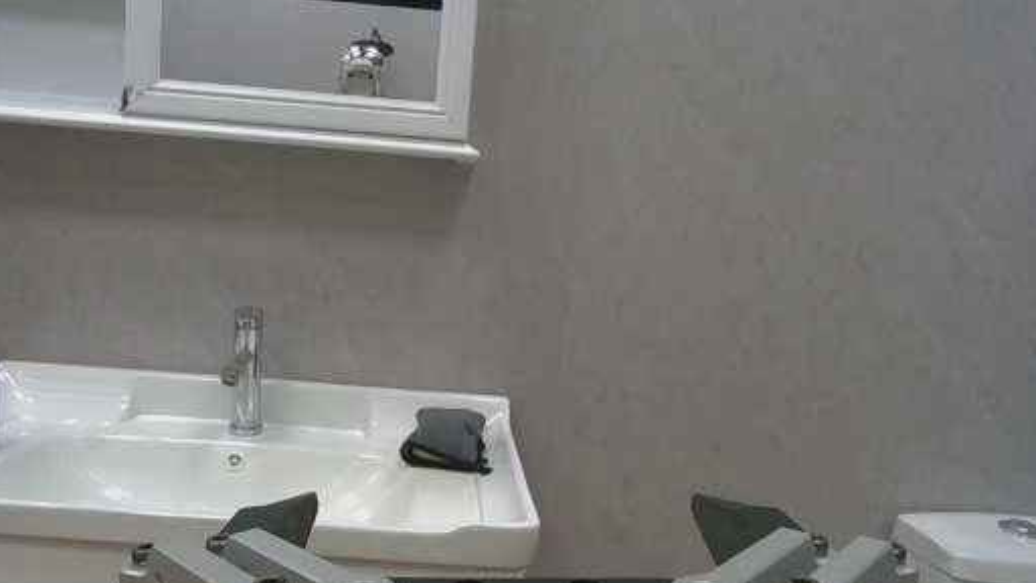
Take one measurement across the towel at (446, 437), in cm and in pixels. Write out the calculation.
True span ≈ 10.9 cm
Edges: (409, 433), (483, 442)
Span in pixels = √((483 − 409)² + (442 − 433)²) = 75 px
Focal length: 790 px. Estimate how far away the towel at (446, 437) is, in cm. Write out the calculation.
Distance from the camera = focal length × true span ÷ span in pixels = 790 × 10.9 ÷ 75 = 114.8 cm
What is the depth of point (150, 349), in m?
1.246
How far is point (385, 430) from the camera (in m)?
1.226
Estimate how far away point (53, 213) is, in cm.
120.8
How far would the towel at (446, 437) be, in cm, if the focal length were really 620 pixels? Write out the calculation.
Distance from the camera = focal length × true span ÷ span in pixels = 620 × 10.9 ÷ 75 = 90.1 cm
